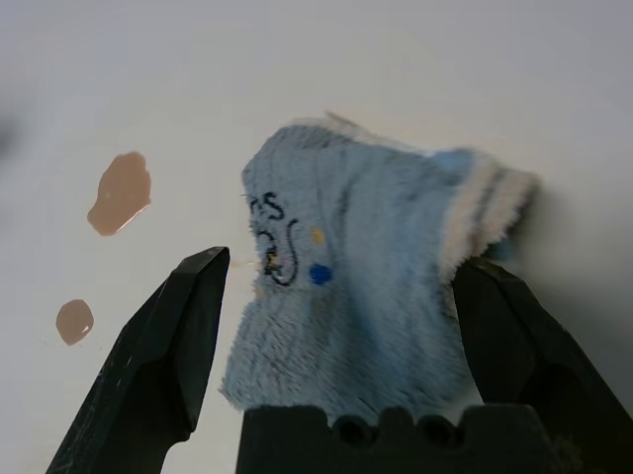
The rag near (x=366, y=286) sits 7 inches from the camera.
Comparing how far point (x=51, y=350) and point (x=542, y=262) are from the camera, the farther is point (x=51, y=350).
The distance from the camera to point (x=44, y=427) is 9 inches.
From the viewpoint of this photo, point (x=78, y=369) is 9 inches away.
